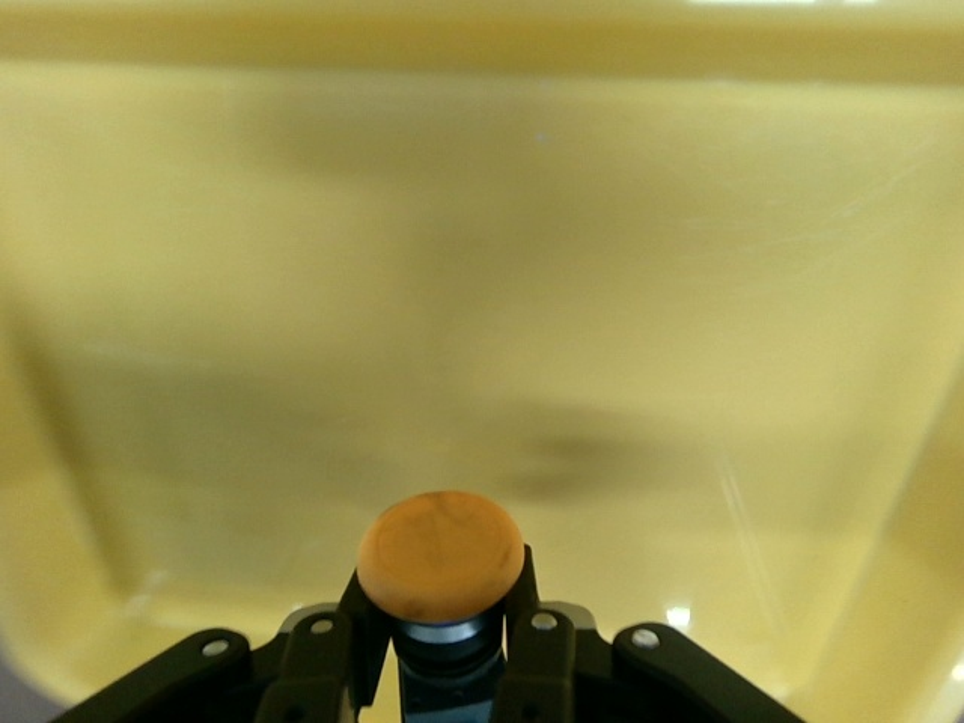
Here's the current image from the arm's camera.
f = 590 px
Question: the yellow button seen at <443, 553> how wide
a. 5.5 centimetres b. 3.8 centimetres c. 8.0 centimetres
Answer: b

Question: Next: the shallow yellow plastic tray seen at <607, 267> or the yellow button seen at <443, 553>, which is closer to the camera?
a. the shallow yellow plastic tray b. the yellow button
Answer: b

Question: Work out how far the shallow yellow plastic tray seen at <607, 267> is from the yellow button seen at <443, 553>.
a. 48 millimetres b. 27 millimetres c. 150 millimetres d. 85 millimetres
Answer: d

